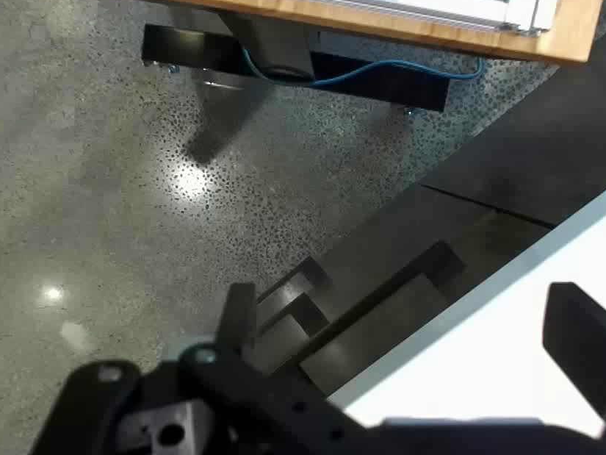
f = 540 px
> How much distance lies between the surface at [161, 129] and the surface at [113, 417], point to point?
1229 millimeters
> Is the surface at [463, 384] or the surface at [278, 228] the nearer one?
The surface at [463, 384]
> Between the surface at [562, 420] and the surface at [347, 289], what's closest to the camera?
The surface at [562, 420]
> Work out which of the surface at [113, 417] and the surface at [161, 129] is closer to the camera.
The surface at [113, 417]
